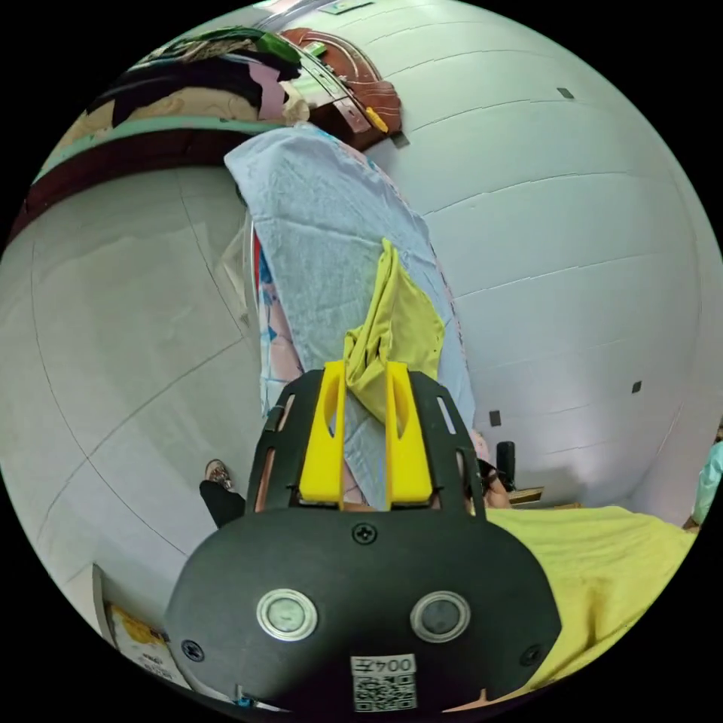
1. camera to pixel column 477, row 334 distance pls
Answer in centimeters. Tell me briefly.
Roughly 150.5cm.
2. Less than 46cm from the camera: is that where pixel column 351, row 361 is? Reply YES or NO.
YES
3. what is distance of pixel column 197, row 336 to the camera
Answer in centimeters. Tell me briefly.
Roughly 82.9cm.
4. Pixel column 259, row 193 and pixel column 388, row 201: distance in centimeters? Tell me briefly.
They're about 61.9cm apart.
